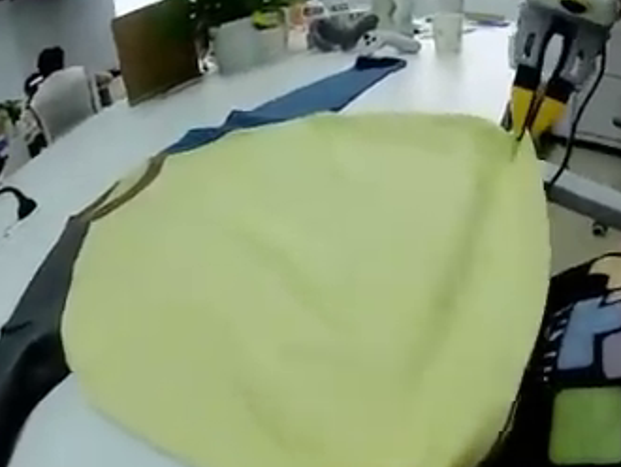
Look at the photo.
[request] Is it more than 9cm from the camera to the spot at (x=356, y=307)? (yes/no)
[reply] Yes
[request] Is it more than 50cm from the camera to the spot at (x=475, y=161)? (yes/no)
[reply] No
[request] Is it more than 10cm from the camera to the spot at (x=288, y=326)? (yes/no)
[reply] Yes
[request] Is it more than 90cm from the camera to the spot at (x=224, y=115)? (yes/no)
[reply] No
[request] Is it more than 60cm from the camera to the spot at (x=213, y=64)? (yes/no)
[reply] Yes
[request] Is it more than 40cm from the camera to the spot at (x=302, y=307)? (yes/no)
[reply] No
